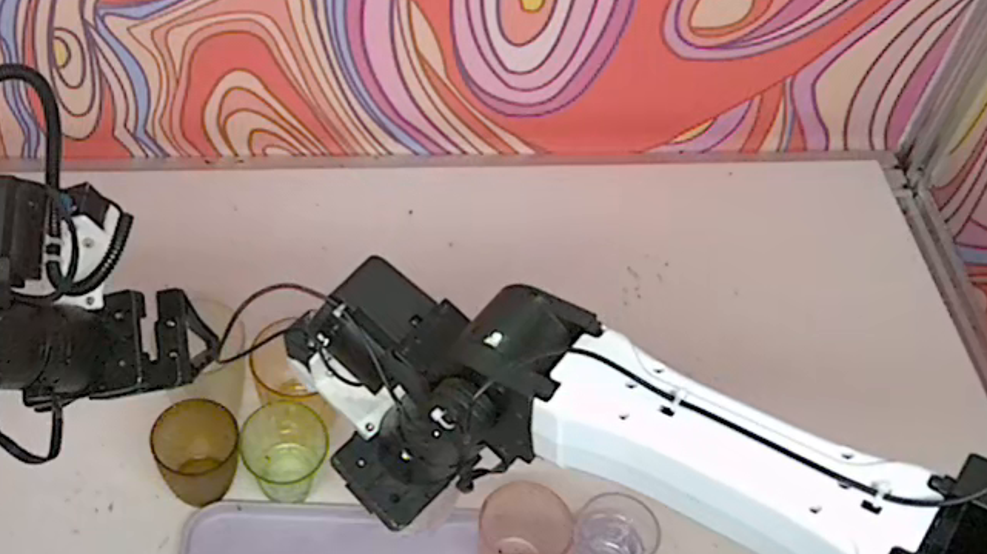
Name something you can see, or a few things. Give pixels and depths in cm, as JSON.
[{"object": "small clear cup", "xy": [624, 528], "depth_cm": 90.8}, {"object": "pink cup back row", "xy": [525, 527], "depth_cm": 92.3}]
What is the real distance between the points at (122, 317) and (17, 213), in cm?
10.7
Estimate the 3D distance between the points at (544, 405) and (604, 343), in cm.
4.8
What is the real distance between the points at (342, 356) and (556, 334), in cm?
13.7
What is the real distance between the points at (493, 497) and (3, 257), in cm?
43.7
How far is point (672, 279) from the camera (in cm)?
113.7
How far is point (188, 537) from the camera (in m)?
0.944
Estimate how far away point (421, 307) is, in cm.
64.9
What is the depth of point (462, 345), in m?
0.589
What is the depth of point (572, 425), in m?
0.553
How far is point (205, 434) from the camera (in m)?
0.960
